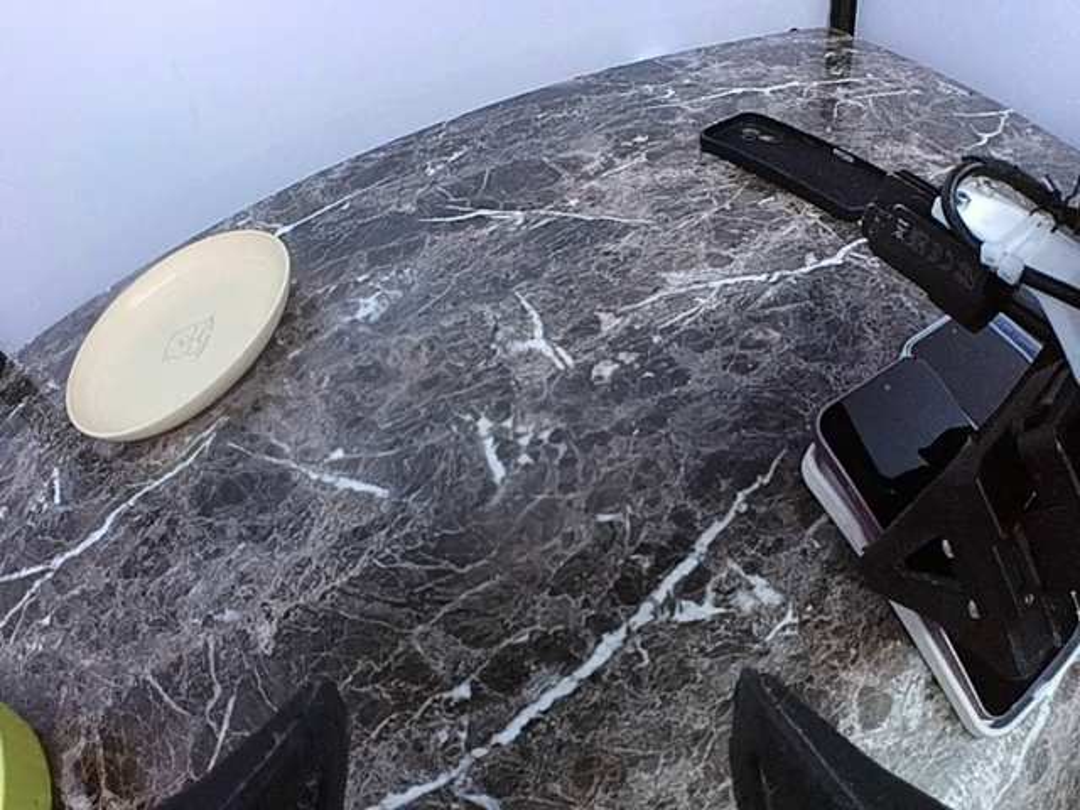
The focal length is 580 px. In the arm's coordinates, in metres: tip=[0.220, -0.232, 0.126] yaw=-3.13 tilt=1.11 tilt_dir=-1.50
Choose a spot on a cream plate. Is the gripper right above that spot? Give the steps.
Cream plate: pixel (178, 329)
Where the gripper would land: (581, 760)
Error right in the picture ~ -0.282 m
Error up in the picture ~ 0.271 m
Picture right, in the arm's axes = (cos(yaw), sin(yaw)) = (cos(-3.13), sin(-3.13)) = (-1.000, -0.012)
Picture up, in the arm's axes = (-sin(yaw), cos(yaw)) = (0.012, -1.000)
Move = error right * picture right + error up * picture up = -0.282 * (-1.000, -0.012) + 0.271 * (0.012, -1.000) = (0.285, -0.268) m
New position = tip + move = (0.220, -0.232) + (0.285, -0.268) = (0.505, -0.500) m
Length of the move = sqrt(0.285**2 + (-0.268)**2) = 0.391 m
Lined up (within 0.02 m)? 0.391 >= 0.02, so no
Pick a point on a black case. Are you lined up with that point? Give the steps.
Black case: pixel (793, 152)
Where the gripper would land: (581, 760)
Error right in the picture ~ 0.196 m
Error up in the picture ~ 0.381 m
Picture right, in the arm's axes = (cos(yaw), sin(yaw)) = (cos(-3.13), sin(-3.13)) = (-1.000, -0.012)
Picture up, in the arm's axes = (-sin(yaw), cos(yaw)) = (0.012, -1.000)
Move = error right * picture right + error up * picture up = 0.196 * (-1.000, -0.012) + 0.381 * (0.012, -1.000) = (-0.191, -0.383) m
New position = tip + move = (0.220, -0.232) + (-0.191, -0.383) = (0.029, -0.615) m
Length of the move = sqrt((-0.191)**2 + (-0.383)**2) = 0.428 m
Lined up (within 0.02 m)? 0.428 >= 0.02, so no
